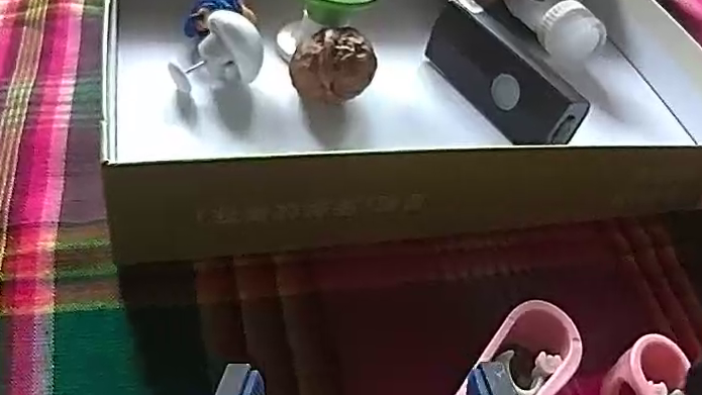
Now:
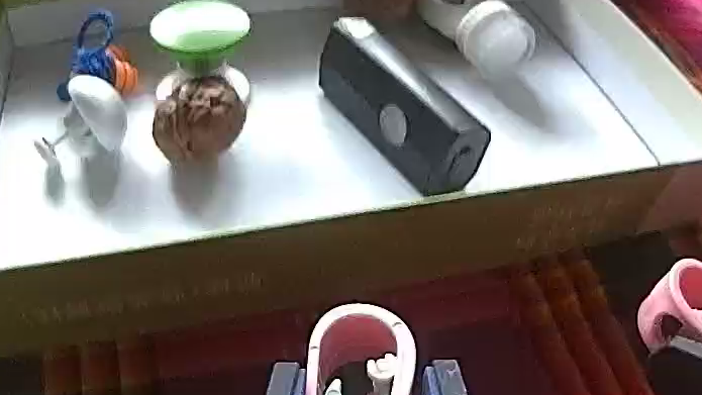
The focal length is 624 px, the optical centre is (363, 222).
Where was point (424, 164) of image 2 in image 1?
[537, 126]
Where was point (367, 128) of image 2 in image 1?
[474, 95]
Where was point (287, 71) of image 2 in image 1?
[389, 39]
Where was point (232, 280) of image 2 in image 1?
[402, 199]
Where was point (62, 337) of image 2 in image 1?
[221, 245]
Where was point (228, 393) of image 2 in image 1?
[389, 308]
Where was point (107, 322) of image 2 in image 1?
[273, 232]
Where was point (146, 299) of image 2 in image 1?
[322, 210]
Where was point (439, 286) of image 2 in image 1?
[548, 231]
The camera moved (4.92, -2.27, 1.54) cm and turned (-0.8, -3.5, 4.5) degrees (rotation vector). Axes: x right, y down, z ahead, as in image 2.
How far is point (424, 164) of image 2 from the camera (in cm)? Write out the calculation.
Same point in image 1: (537, 126)
Lens distortion: small
Without the rotation = (537, 126) rotated by (0.8, 3.5, -4.5) degrees = (571, 100)
Disparity in x = 571 - 424 = 147 px
Pixels from centre = 571 - 363 = 208 px
Depth = (focal length * move right - pixels from centre * move ahead) / disparity = (624 * 4.92 - 208 * 1.54) / 147 = (3070.08 - 320.32) / 147 = 2749.76 / 147 = 18.7 cm
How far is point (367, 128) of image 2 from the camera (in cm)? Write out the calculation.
Same point in image 1: (474, 95)
Lens distortion: small
Without the rotation = (474, 95) rotated by (0.8, 3.5, -4.5) degrees = (503, 74)
Disparity in x = 503 - 367 = 136 px
Pixels from centre = 503 - 363 = 140 px
Depth = (focal length * move right - pixels from centre * move ahead) / disparity = (624 * 4.92 - 140 * 1.54) / 136 = (3070.08 - 215.6) / 136 = 2854.48 / 136 = 21.0 cm
